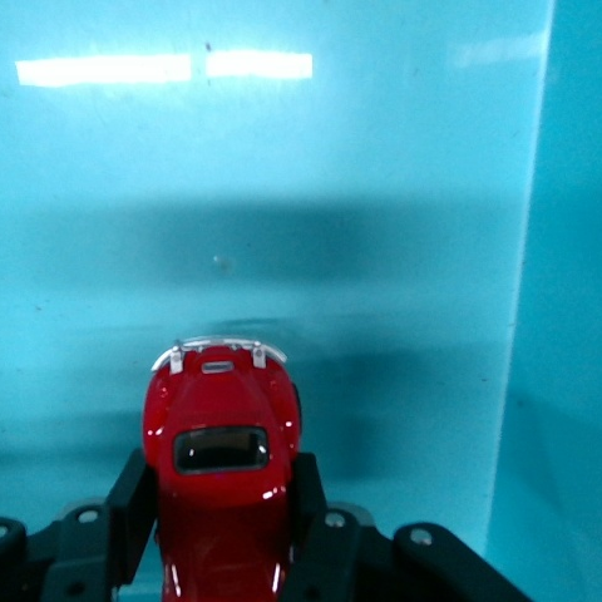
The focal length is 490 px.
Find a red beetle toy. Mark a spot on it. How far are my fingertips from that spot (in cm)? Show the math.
Where the fingertips would meet: pixel (227, 479), depth: about 16.4 cm
Red beetle toy: pixel (221, 404), depth: about 13.1 cm
Ahead = object depth - fingertip depth = 13.1 - 16.4 = -3.3 cm
Right of the fingertips: about 0.1 cm
Down from the fingertips: about -3.2 cm
Straight-line distance = sqrt(ahead^2 + right^2 + down^2) = sqrt((-3.3)^2 + 0.1^2 + (-3.2)^2) = 4.6 cm
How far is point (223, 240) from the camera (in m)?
0.178
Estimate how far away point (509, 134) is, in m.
0.172
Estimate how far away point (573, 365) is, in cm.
15.6
